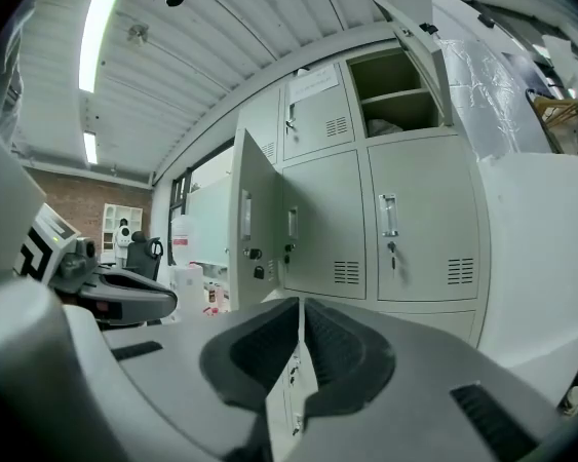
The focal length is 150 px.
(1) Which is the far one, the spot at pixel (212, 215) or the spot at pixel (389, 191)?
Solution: The spot at pixel (212, 215) is the farther one.
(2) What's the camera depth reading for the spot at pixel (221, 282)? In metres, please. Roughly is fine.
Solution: It's about 1.95m away.
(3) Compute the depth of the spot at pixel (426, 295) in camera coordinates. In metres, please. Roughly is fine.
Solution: 0.28m, roughly.
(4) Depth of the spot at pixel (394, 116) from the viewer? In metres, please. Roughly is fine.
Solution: Around 0.44m.
